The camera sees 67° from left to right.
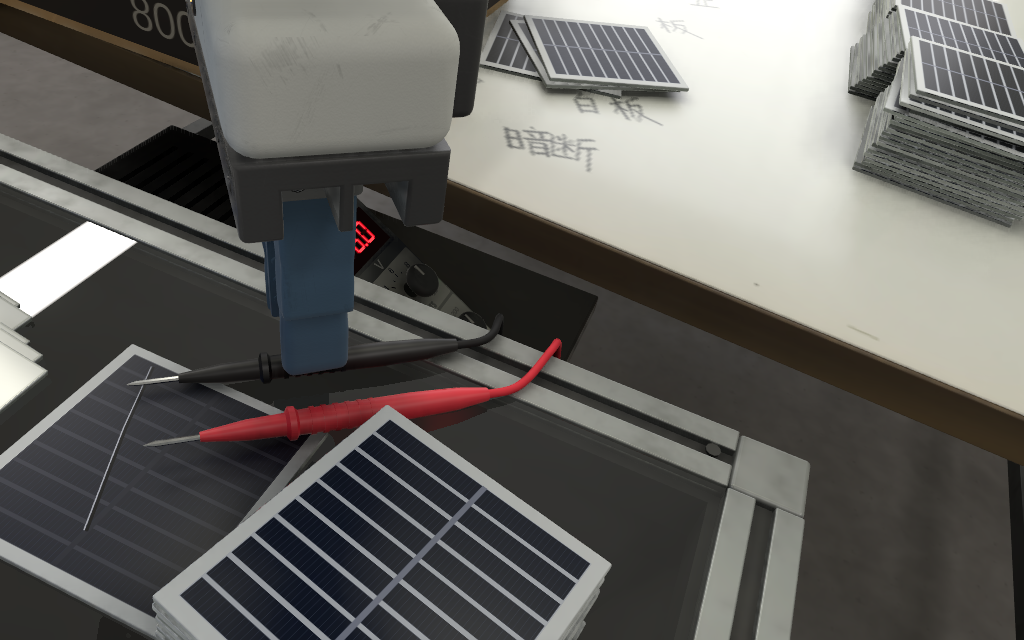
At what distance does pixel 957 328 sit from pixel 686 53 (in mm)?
246

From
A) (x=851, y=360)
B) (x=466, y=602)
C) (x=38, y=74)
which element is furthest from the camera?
(x=38, y=74)

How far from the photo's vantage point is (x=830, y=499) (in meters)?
1.243

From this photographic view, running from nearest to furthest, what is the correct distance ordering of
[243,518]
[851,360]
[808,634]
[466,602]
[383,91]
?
[383,91]
[466,602]
[243,518]
[851,360]
[808,634]

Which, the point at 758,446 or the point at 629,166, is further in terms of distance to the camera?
the point at 629,166

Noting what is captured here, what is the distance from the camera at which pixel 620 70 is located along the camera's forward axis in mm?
426

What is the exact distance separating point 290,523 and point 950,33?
19.33 inches

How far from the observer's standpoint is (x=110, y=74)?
15.13 inches

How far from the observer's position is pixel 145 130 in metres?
1.681

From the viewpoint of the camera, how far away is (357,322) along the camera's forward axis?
30.0 centimetres

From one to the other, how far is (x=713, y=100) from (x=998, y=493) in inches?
47.55

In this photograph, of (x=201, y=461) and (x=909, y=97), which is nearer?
(x=201, y=461)

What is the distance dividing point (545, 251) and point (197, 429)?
15.6cm

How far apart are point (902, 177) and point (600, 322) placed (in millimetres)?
1077

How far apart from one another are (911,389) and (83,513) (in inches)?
11.31

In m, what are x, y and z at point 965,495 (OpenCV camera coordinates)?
(0.764, 0.296, 1.297)

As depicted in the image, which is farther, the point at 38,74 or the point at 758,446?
the point at 38,74

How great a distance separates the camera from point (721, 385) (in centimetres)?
139.4

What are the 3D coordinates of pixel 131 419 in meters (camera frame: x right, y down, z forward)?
(-0.124, 0.032, 0.250)

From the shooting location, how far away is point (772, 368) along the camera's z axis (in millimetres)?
1450

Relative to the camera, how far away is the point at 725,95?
1.449 ft

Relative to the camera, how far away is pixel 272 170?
0.157 m

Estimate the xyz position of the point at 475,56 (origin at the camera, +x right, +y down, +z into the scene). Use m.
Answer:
(-0.010, -0.069, 0.201)
